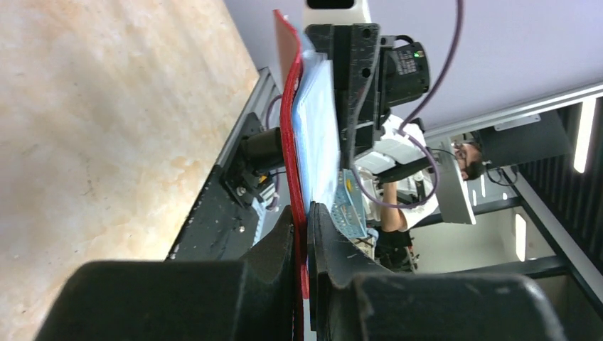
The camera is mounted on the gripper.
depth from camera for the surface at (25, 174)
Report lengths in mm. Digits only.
193

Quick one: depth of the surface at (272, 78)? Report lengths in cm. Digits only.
73.8

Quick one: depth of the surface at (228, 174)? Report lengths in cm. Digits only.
41.3

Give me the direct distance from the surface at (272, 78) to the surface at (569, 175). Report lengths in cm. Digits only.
425.2

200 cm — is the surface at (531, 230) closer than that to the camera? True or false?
false

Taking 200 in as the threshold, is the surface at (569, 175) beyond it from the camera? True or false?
false

